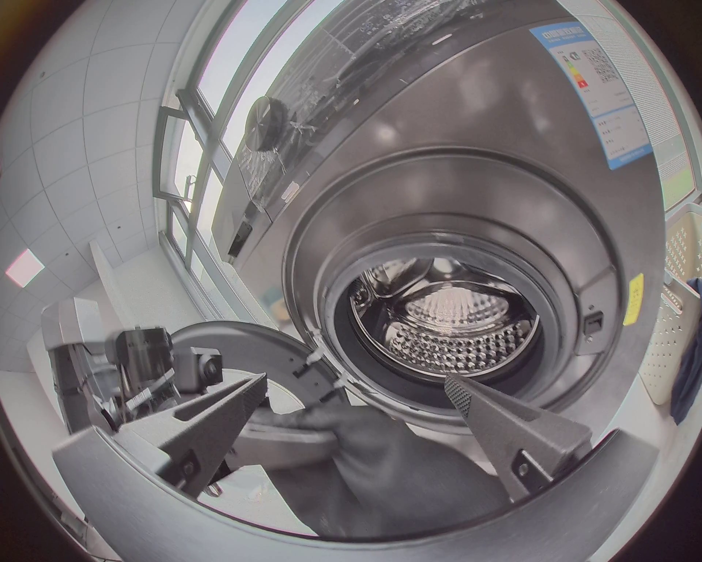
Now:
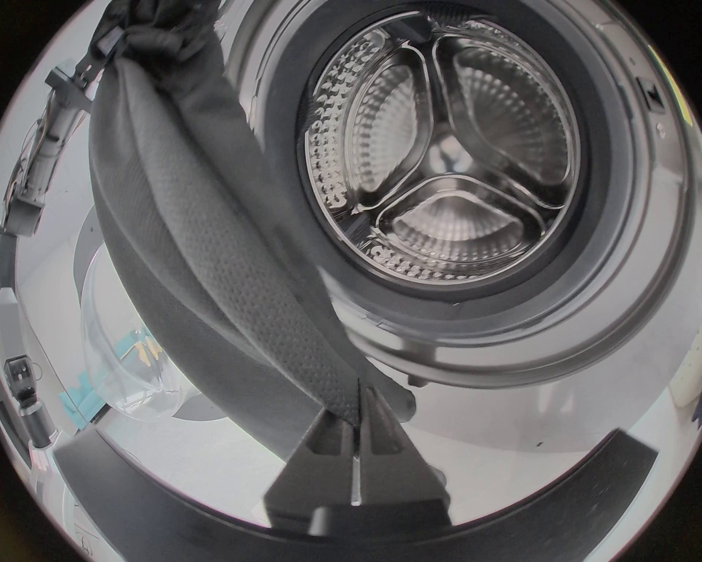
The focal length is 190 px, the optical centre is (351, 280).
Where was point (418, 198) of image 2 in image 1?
[426, 291]
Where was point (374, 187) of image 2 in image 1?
[389, 282]
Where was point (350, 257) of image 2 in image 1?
[391, 366]
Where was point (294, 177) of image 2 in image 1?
[348, 325]
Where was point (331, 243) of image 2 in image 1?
[377, 361]
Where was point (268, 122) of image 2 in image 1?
[336, 310]
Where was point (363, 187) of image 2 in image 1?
[379, 281]
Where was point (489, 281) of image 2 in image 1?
[482, 378]
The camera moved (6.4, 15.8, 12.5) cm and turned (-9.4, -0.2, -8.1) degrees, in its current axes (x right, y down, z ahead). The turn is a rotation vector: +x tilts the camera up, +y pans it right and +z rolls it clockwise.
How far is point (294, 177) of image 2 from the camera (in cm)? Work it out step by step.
In image 1: (348, 325)
Lens distortion: too large to triangulate
Depth by eye ≈ 22.4 cm
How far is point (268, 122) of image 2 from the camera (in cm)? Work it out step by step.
In image 1: (336, 310)
Lens distortion: too large to triangulate
Depth by eye ≈ 15.1 cm
